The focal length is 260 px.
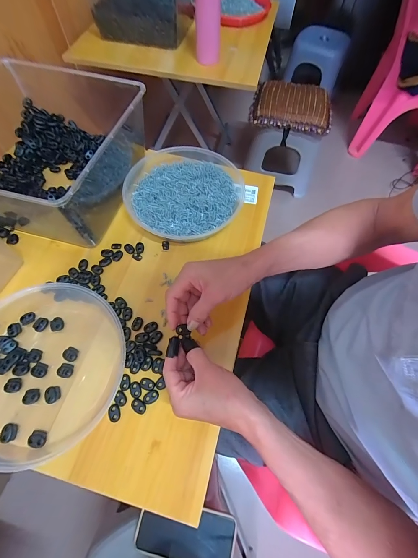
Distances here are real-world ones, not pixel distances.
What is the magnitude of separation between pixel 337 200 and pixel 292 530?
1.284 m

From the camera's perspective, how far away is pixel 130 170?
0.504m

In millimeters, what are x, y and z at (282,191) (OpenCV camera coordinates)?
(342, -402, 1182)

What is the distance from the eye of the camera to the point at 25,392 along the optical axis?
1.195ft

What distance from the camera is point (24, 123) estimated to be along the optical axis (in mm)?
539

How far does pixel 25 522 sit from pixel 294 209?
1.424 meters

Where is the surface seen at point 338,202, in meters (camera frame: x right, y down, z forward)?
(0.642, -0.377, 1.263)

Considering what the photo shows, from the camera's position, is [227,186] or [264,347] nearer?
[227,186]

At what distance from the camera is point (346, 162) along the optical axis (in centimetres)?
126.9

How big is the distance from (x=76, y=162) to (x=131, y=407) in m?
0.502

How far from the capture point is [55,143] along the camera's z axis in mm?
552

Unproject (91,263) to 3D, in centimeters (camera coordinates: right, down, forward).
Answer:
(-20.6, -2.7, 45.4)

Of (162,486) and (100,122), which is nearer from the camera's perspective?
(162,486)

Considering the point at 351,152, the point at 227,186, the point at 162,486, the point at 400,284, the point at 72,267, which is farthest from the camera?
the point at 351,152

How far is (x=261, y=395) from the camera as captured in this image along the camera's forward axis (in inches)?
17.55

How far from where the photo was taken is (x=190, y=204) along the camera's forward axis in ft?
1.653

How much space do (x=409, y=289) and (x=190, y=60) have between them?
3.064 ft

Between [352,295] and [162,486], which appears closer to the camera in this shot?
[162,486]

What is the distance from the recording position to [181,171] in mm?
548

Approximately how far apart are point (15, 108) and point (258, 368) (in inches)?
35.85

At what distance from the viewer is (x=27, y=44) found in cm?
84.7

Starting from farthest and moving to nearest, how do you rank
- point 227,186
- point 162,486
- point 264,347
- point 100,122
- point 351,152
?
point 351,152, point 100,122, point 264,347, point 227,186, point 162,486

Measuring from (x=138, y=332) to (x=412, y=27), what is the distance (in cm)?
150.5
